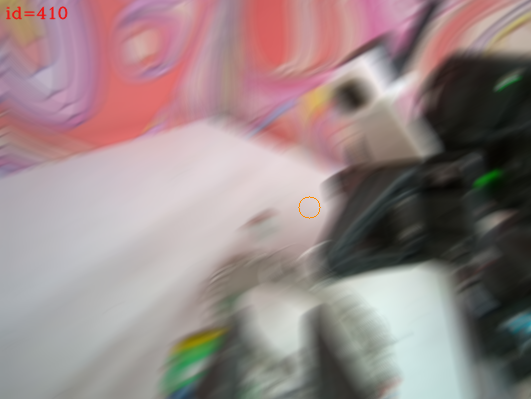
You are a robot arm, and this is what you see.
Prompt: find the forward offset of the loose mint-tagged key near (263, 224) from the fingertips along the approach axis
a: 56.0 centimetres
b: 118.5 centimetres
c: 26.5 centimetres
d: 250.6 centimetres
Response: c: 26.5 centimetres

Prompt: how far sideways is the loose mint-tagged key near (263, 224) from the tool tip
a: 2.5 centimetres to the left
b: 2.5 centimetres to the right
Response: a: 2.5 centimetres to the left

